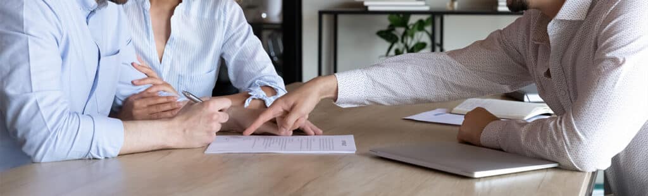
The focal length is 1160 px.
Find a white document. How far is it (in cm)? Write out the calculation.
Location: (282, 145)
Edges: (205, 150), (355, 143)
Size in pixels = √((355 − 205)² + (150 − 143)²) = 150 px
Actual size ≈ 29.3 cm
Depth = focal length × actual size ÷ size in pixels = 1160 × 29.3 ÷ 150 = 226.6 cm
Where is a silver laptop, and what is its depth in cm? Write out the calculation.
Location: (462, 159)
Edges: (369, 150), (556, 166)
Size in pixels = √((556 − 369)² + (166 − 150)²) = 188 px
Actual size ≈ 33.5 cm
Depth = focal length × actual size ÷ size in pixels = 1160 × 33.5 ÷ 188 = 206.7 cm
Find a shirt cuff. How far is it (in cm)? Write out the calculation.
Location: (106, 138)
Edges: (101, 158), (111, 117)
Size in pixels = √((111 − 101)² + (158 − 117)²) = 42 px
Actual size ≈ 7.6 cm
Depth = focal length × actual size ÷ size in pixels = 1160 × 7.6 ÷ 42 = 209.9 cm
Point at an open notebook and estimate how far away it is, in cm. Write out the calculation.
Location: (504, 109)
Edges: (453, 109), (552, 111)
Size in pixels = √((552 − 453)² + (111 − 109)²) = 99 px
Actual size ≈ 23.6 cm
Depth = focal length × actual size ÷ size in pixels = 1160 × 23.6 ÷ 99 = 276.5 cm
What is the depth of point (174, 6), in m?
3.037
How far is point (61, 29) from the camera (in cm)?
223.5
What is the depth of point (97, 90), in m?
2.456
